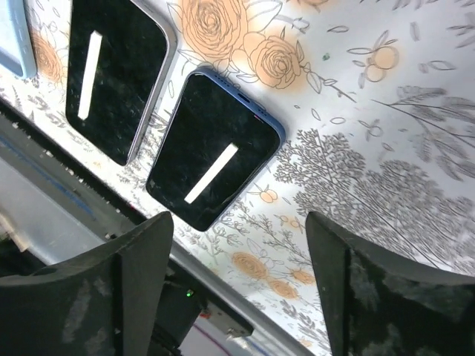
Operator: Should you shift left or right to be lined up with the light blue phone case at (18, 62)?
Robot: Going by the photo, left.
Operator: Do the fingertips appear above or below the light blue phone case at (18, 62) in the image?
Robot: In the image, the fingertips are below the light blue phone case at (18, 62).
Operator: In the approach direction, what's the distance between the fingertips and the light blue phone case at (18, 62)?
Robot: Roughly 0.166 m ahead of the tips.
